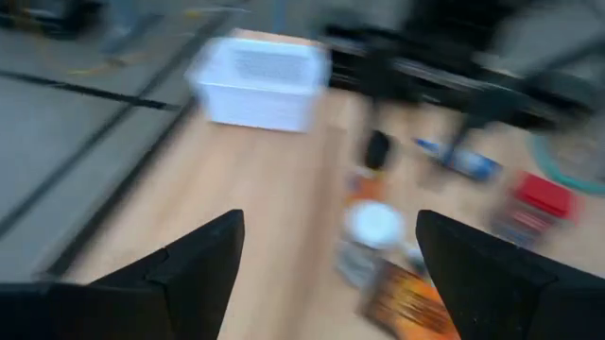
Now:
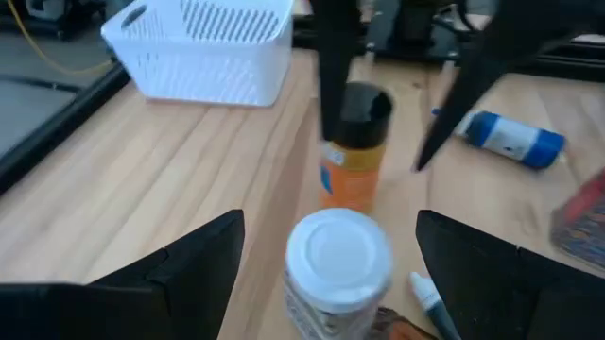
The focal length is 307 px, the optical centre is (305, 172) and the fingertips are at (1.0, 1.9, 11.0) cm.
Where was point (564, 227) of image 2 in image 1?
[499, 220]
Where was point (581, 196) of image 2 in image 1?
[510, 201]
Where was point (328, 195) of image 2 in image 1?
[356, 195]
